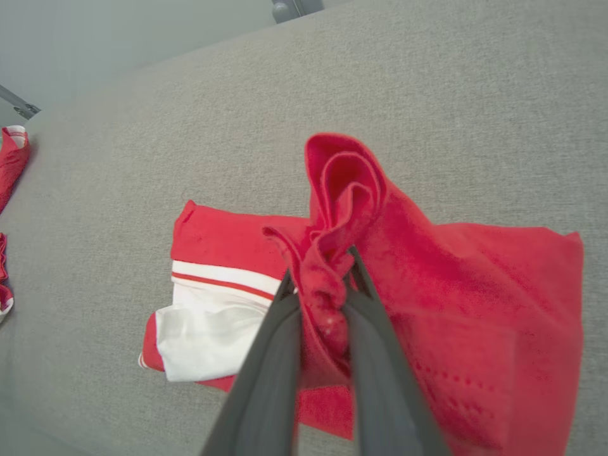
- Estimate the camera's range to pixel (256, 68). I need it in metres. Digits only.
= 0.349
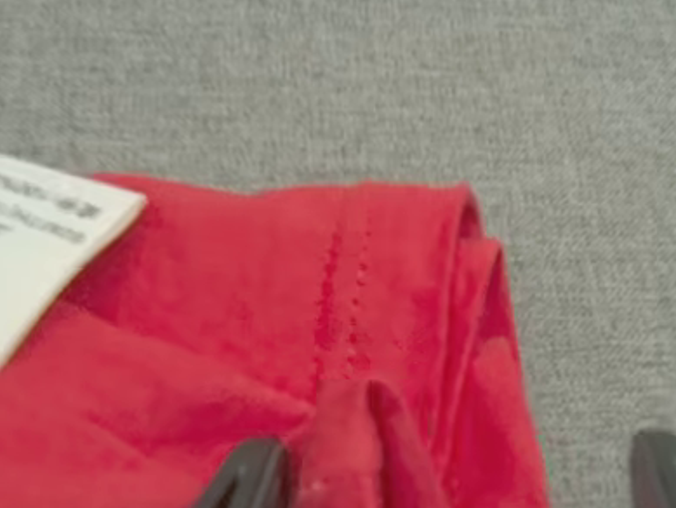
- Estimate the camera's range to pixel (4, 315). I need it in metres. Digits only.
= 0.104
